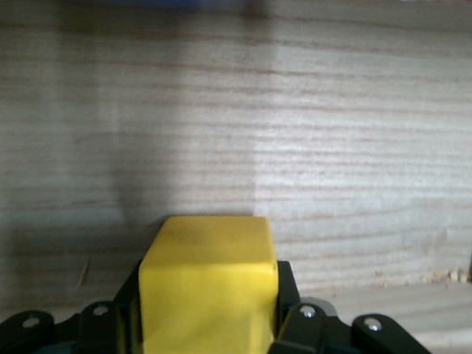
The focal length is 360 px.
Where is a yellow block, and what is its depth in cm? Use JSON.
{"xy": [207, 269], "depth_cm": 12.4}
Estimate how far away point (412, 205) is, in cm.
19.5
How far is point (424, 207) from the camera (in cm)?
19.6
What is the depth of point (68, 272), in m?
0.17
